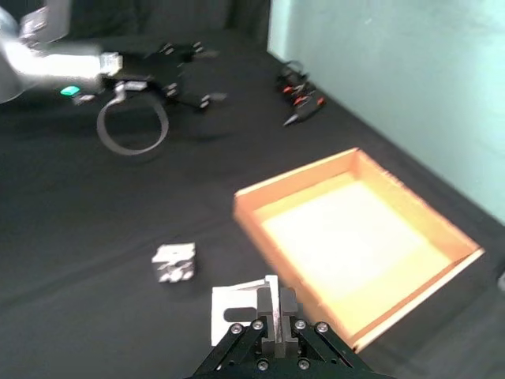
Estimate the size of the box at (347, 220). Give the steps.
Actual span ≈ 20.2 cm
Endpoints: (304, 166), (415, 307)
Apparent span = √((415 - 304)² + (307 - 166)²) = 179 px
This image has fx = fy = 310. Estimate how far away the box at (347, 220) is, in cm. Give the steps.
Depth = focal length · actual span / apparent span = 310 · 20.2 / 179 = 35.0 cm
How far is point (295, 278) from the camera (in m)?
0.305
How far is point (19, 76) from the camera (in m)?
0.340
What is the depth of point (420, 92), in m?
0.749
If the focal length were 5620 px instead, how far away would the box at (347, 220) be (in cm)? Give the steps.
Depth = focal length · actual span / apparent span = 5620 · 20.2 / 179 = 634.2 cm
